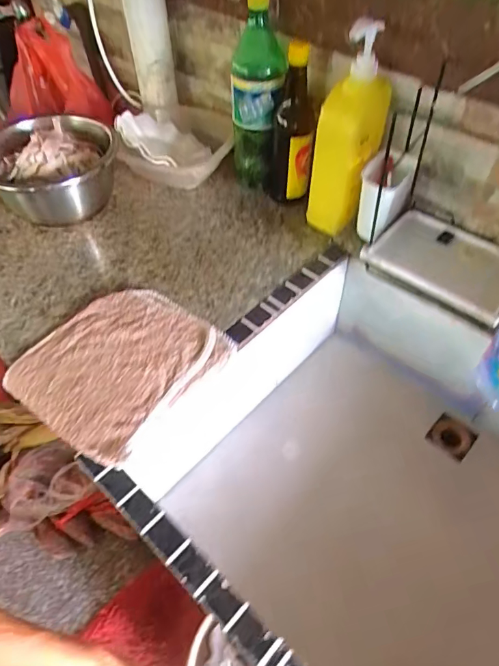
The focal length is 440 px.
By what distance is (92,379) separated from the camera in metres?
0.564

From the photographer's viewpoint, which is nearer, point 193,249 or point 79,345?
point 79,345

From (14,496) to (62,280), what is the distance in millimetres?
656

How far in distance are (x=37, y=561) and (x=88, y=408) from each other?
0.765 m

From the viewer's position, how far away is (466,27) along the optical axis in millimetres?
512

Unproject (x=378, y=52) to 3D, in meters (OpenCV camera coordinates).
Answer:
(0.159, -0.347, 0.566)

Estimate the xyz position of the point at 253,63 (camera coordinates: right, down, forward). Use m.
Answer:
(0.005, -0.408, 0.691)

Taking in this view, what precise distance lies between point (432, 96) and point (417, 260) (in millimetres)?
210

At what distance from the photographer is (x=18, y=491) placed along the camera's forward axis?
41.28 inches

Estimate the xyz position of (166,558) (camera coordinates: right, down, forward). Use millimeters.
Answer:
(-86, 232, 444)

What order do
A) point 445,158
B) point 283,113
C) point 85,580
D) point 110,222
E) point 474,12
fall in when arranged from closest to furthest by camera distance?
point 474,12, point 445,158, point 283,113, point 110,222, point 85,580

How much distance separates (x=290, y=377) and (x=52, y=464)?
2.243 feet

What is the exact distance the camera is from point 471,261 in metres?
0.630

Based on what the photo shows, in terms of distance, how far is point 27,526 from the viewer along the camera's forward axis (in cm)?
106.4

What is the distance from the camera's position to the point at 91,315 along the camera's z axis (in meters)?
0.624

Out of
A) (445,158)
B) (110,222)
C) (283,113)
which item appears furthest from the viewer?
(110,222)

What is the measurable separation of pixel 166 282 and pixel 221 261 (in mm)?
93

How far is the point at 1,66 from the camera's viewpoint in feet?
4.488

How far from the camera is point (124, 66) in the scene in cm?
103.3

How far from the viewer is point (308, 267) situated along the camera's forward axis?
70.1cm

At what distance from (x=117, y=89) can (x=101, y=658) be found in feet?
3.336

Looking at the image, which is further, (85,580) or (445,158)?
(85,580)

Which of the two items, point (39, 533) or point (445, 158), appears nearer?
point (445, 158)
